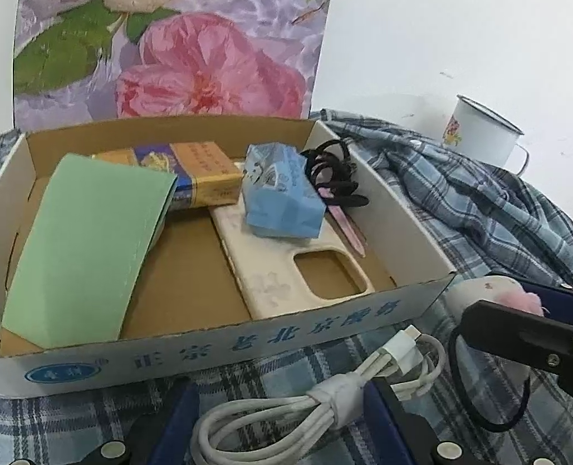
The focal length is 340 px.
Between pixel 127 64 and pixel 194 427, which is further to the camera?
pixel 127 64

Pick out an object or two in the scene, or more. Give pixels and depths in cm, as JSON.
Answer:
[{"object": "blue tissue pack", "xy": [282, 197], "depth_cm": 17.7}, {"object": "phone case", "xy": [282, 275], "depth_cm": 17.3}, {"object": "cardboard box", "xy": [226, 359], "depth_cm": 13.2}, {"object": "black clip", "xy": [332, 169], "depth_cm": 24.7}, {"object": "flowered board", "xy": [181, 19], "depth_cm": 25.0}, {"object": "white enamel mug", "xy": [488, 136], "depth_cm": 36.4}]

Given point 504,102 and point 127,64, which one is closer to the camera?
point 127,64

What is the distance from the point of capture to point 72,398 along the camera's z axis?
10.6 centimetres

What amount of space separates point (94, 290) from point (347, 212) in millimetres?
178

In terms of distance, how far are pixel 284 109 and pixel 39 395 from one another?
0.303 metres

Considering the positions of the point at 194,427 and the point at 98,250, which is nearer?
the point at 194,427

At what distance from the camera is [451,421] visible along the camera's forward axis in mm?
135

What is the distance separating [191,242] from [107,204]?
0.059 meters

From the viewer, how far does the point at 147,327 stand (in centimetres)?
14.4

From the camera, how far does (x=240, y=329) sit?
116 mm

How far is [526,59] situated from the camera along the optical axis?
440 millimetres

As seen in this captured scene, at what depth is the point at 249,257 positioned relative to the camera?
178 mm

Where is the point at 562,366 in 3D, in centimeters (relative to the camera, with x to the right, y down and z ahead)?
(9.2, 3.9, 7.9)

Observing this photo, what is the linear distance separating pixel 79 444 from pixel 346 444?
0.110 metres

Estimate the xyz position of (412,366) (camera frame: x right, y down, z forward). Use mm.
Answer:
(54, 55, 130)

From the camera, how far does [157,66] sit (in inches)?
10.43

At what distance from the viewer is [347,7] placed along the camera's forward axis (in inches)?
13.17
